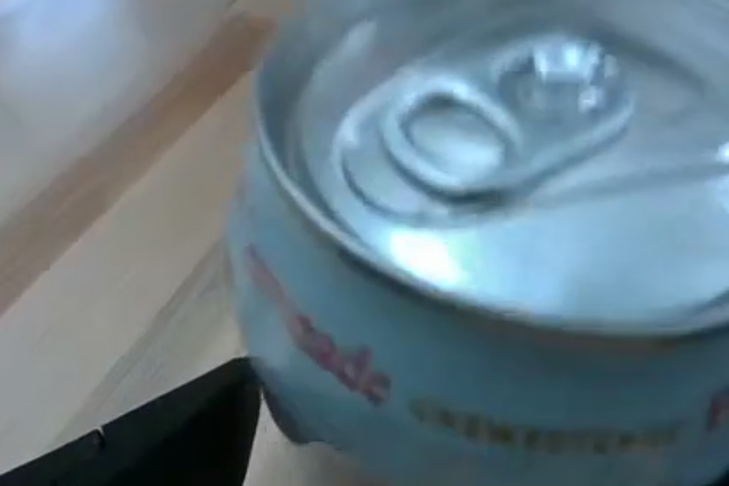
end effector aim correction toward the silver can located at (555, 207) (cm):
right 1.1 / up 3.8
